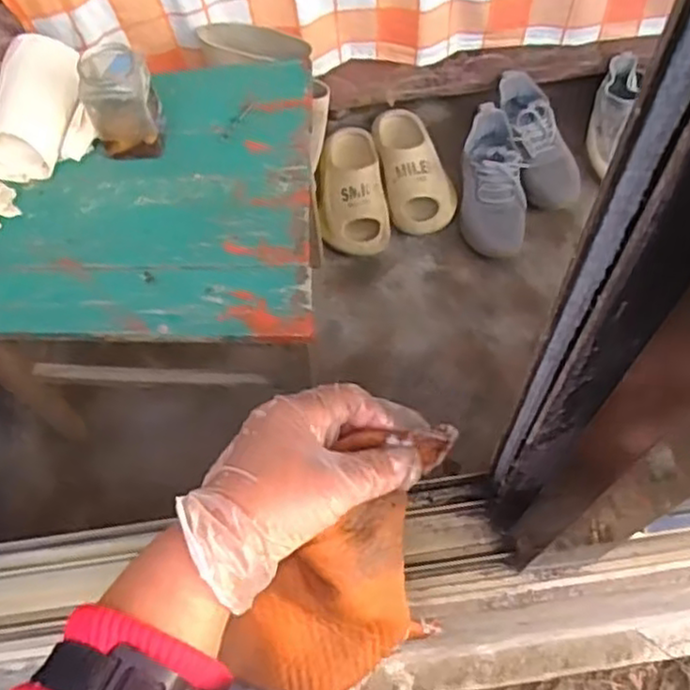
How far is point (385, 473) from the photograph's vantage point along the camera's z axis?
373 mm

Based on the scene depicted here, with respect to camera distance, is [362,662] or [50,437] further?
[50,437]

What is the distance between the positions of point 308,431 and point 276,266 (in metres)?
0.424

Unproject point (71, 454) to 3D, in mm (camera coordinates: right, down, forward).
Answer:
(-443, 178, 1153)

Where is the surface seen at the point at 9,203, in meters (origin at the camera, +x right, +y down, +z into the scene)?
(-0.379, -0.160, 0.808)

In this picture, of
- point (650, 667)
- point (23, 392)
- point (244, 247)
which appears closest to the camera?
point (244, 247)

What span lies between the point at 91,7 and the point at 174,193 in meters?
0.494

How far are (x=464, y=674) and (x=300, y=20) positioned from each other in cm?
102.8

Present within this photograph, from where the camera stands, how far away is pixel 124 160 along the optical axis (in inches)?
33.67

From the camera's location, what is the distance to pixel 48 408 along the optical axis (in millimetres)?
1005

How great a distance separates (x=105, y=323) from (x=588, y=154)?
0.794 metres

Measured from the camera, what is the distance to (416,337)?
3.832ft

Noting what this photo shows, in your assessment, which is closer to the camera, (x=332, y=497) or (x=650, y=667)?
(x=332, y=497)

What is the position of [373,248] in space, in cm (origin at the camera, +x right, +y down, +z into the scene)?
(4.9, -17.0, 125.4)

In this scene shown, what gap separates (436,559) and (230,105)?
63.2 centimetres

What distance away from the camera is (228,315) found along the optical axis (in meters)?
0.742

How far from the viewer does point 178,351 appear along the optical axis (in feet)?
3.885

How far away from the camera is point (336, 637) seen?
41.6cm

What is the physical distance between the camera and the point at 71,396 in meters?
1.204

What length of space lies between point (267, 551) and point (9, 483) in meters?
0.891

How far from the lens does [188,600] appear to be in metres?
0.312

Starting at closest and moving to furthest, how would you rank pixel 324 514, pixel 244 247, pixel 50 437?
pixel 324 514 → pixel 244 247 → pixel 50 437
